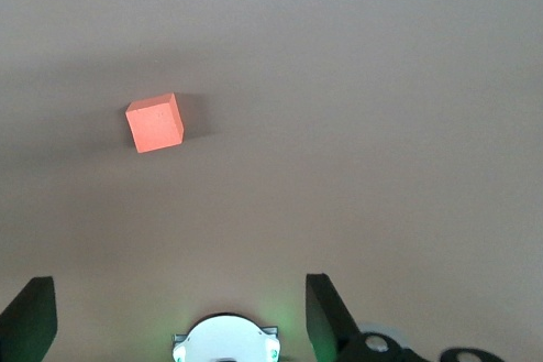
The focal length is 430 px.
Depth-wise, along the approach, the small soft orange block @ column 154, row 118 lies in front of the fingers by 16 in.
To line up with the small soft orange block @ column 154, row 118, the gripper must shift left.
